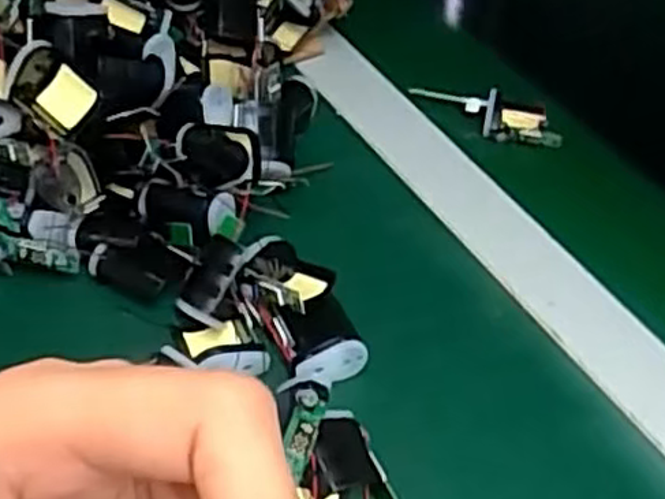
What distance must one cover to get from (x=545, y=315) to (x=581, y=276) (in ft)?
0.12

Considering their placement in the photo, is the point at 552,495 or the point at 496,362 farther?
the point at 496,362

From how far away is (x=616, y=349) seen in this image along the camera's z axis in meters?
0.42

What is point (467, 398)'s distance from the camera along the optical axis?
39.3 cm

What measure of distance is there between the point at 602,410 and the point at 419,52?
1.927 feet

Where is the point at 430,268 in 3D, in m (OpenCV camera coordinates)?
(0.054, 0.010, 0.458)

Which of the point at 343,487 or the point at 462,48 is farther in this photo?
the point at 462,48

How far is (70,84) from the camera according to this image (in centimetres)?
45.7

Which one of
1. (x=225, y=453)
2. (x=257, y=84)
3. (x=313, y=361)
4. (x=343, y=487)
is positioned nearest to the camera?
(x=225, y=453)

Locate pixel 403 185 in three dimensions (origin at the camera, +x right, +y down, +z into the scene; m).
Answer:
(0.043, -0.038, 0.507)

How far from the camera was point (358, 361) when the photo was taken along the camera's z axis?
40.1 cm

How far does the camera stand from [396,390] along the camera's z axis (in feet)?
1.31

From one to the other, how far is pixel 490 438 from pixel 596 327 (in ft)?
0.31

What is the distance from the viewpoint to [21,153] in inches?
17.97

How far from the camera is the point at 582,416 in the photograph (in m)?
0.39

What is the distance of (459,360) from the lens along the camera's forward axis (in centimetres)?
40.9

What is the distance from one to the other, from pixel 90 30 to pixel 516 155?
0.889ft

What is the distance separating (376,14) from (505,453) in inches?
23.27

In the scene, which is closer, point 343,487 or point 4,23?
point 343,487

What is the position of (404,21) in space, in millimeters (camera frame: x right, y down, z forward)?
(75, -232, 869)

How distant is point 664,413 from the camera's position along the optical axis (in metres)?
0.39

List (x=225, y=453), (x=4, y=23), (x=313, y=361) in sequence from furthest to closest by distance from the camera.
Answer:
(x=4, y=23) > (x=313, y=361) > (x=225, y=453)

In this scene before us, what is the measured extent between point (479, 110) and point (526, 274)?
14.8cm
